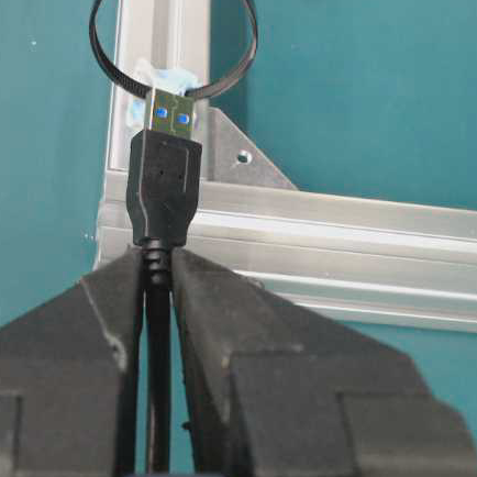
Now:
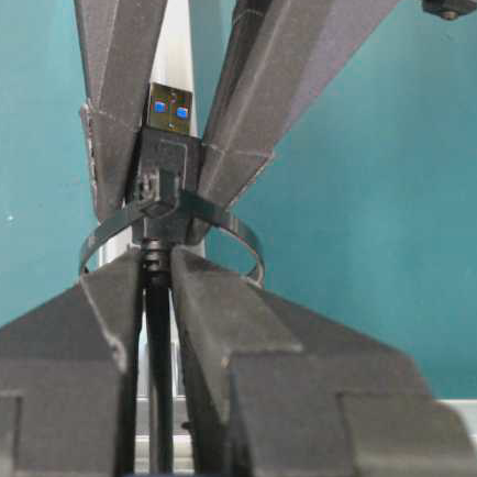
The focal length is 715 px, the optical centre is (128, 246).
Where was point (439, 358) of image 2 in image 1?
[427, 199]
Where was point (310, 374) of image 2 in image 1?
on the gripper
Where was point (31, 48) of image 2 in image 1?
out of view
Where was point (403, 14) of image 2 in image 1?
out of view
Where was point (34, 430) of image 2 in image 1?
on the gripper
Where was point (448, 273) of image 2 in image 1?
[444, 128]
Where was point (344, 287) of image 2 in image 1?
[343, 130]
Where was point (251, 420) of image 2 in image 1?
on the gripper
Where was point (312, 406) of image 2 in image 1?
on the gripper
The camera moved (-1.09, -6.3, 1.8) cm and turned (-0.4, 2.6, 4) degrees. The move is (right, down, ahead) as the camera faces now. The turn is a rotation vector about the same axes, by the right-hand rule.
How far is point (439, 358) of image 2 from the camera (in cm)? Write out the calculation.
Same point in image 1: (427, 199)
Lens distortion: small
Without the rotation = (427, 199) rotated by (0.4, -2.6, -4) degrees = (386, 176)
Parallax in y = 176 − 358 = -182 px
Pixels from centre = 176 − 246 = -70 px
Depth = (focal length × move down − pixels from centre × move ahead) / parallax = (715 × (-6.3) − (-70) × 1.8) / (-182) = (-4504.5 − (-126)) / (-182) = -4378.5 / (-182) = 24.1 cm
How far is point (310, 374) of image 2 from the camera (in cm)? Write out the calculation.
Same point in image 1: it moves with the camera, so can't triangulate
Estimated depth ≈ 8.0 cm
